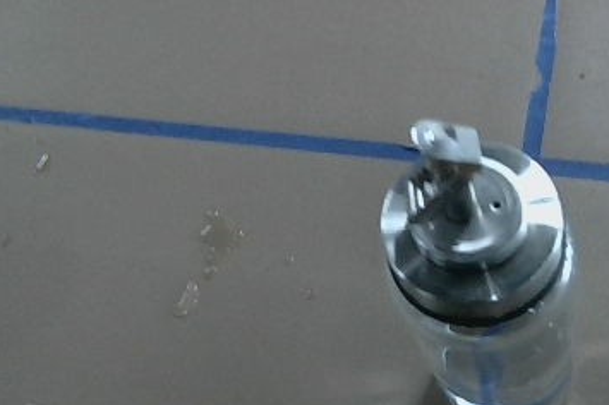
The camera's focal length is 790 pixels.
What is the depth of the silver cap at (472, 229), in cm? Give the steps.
Physical size ≈ 5.3 cm
Edge pixels: (386, 195), (561, 265)
Apparent size = √((561 − 386)² + (265 − 195)²) = 188 px
Depth = focal length × physical size / apparent size = 790 × 5.3 / 188 = 22.3 cm
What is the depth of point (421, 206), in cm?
20.8
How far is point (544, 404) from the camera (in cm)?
32.6
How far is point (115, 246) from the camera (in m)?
0.43
